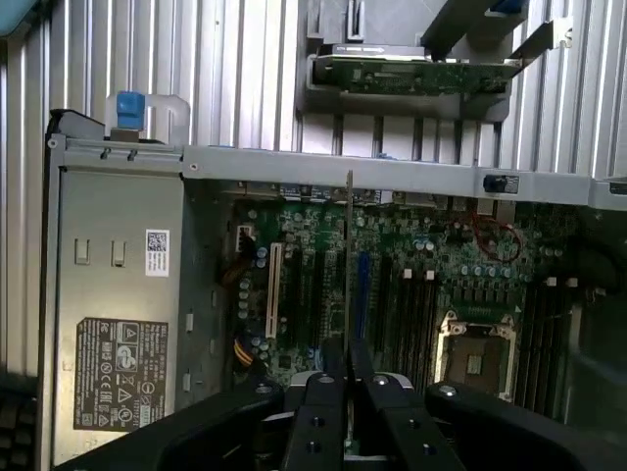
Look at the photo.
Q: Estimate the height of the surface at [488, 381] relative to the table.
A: 2.0 centimeters
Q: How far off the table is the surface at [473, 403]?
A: 28.8 centimeters
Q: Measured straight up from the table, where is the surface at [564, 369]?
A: 2.0 centimeters
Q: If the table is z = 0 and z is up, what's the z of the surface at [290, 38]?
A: 0.0 centimeters
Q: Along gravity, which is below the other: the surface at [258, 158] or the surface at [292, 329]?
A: The surface at [292, 329]
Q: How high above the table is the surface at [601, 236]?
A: 4.9 centimeters
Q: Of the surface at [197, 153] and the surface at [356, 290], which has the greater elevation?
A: The surface at [197, 153]
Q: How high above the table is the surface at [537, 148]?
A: 0.0 centimeters
